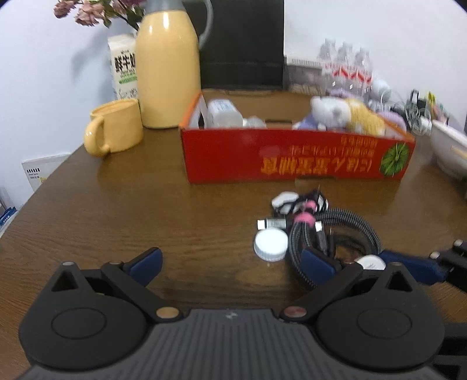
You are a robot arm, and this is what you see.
**Question:** Split the photo with one vertical cut so the yellow mug and the white bottle cap at (x=271, y=242) land in different parts: is the yellow mug in the right or left part? Answer in JSON.
**Answer:** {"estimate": "left"}

**Question:** Would a gripper starting at the right edge of the image have less or more risk of hitting the milk carton at (x=122, y=44) than one at the left edge? Answer in JSON.
**Answer:** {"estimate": "less"}

**Question:** If a grasp were aimed at the exact centre of this view, on which side of the gripper would the yellow mug be, left or right? Answer in JSON.
**Answer:** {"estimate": "left"}

**Question:** If the arm's fingers were set just wide enough for the yellow mug, would they be too wide for the white bottle cap at (x=271, y=242)? Answer in JSON.
**Answer:** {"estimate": "yes"}

**Question:** From the camera's view, does putting your hand on the right side of the white bottle cap at (x=271, y=242) and pushing move the white bottle cap at (x=271, y=242) toward the yellow thermos jug? Answer in JSON.
**Answer:** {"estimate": "yes"}

**Question:** Reading the image line by line, starting at the top like a page of text, which of the yellow thermos jug or the yellow mug comes earlier? Answer in JSON.
**Answer:** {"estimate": "the yellow thermos jug"}

